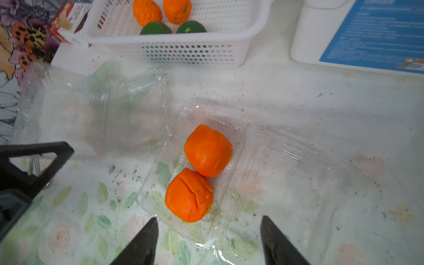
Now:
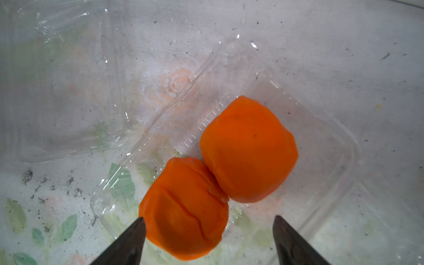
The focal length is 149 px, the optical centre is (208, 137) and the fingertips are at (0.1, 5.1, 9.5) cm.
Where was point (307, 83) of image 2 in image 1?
[272, 112]
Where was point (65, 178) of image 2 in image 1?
[132, 169]
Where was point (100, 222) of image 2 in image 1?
[149, 196]
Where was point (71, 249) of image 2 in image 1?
[131, 213]
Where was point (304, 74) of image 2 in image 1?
[270, 107]
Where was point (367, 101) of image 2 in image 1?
[311, 120]
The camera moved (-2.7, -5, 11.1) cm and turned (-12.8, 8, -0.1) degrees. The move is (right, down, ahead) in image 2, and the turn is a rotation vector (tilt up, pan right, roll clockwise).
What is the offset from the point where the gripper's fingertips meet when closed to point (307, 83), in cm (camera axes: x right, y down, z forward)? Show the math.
In image 1: (272, 112)
Lens distortion: small
Corrected for the turn = (272, 112) rotated by (12.8, -8, 0.1) degrees = (252, 78)
Disparity in x = 252 − 307 = -55 px
Pixels from centre = 252 − 208 = 44 px
Depth = (focal length × move right − pixels from centre × move ahead) ÷ disparity = (149 × (-2.7) − 44 × 11.1) ÷ (-55) = (-402.3 − 488.4) ÷ (-55) = -890.7 ÷ (-55) = 16.2 cm
Right of the camera ≈ 10.8 cm
Down from the camera ≈ -5.6 cm
Offset = (right, down, depth) − fingertips = (10.8, -5.6, 16.2) − (0.1, 5.1, 9.5) = (10.7, -10.7, 6.7) cm
Would the fingertips close on that exact spot? no
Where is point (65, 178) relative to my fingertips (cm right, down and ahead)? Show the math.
In image 1: (132, 169)
Lens distortion: small
Corrected for the turn = (132, 169) rotated by (12.8, -8, 0.1) degrees = (106, 136)
Disparity in y = 136 − 178 = -42 px
Pixels from centre = 136 − 137 = -1 px
Depth = (focal length × move down − pixels from centre × move ahead) ÷ disparity = (149 × (-5) − (-1) × 11.1) ÷ (-42) = (-745 − (-11.1)) ÷ (-42) = -733.9 ÷ (-42) = 17.5 cm
Right of the camera ≈ -16.9 cm
Down from the camera ≈ 4.4 cm
Offset = (right, down, depth) − fingertips = (-16.9, 4.4, 17.5) − (0.1, 5.1, 9.5) = (-17.0, -0.7, 8.0) cm
Would the fingertips close on that exact spot? no
